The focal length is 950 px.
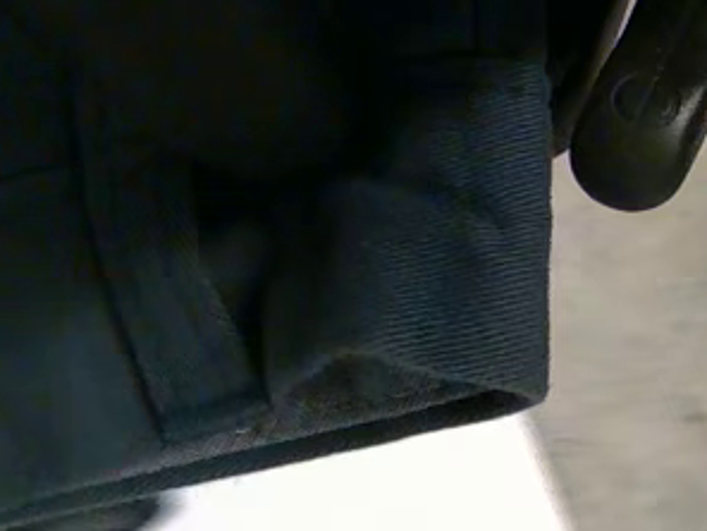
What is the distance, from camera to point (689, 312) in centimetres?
56.7

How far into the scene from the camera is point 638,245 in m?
0.575

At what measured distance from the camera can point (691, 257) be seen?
563 mm

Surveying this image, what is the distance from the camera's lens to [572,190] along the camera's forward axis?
23.12 inches

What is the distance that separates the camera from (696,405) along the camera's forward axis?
0.573 meters

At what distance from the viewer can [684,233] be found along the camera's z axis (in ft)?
1.846

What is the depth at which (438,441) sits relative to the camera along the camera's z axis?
1.553 feet

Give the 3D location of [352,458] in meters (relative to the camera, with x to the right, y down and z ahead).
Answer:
(0.001, 0.078, 0.390)

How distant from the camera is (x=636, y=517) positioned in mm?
598

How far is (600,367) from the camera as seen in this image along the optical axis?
594mm
